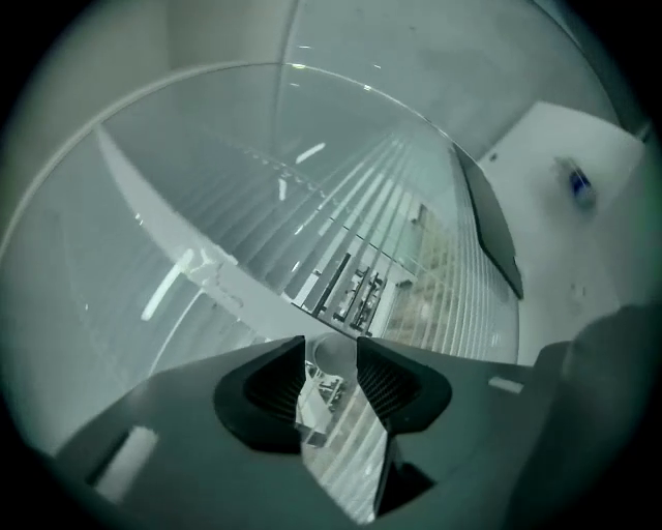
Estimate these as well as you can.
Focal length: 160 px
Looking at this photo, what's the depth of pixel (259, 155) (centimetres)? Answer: 23.8 cm
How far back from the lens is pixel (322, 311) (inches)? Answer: 6.6 in
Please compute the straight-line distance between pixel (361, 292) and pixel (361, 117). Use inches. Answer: 23.5 in
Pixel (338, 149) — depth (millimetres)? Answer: 300 mm
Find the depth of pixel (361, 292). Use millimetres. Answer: 188 mm
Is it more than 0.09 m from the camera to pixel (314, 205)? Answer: Yes
